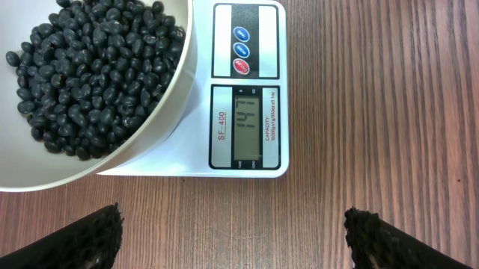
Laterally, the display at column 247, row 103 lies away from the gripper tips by 0.6 centimetres right.
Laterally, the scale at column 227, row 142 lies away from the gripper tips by 1.0 centimetres left.
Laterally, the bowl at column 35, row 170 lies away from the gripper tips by 12.2 centimetres left.
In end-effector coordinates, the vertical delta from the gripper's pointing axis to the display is 0.9 centimetres up.
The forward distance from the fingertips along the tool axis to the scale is 9.9 centimetres.
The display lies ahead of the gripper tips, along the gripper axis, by 11.6 centimetres.
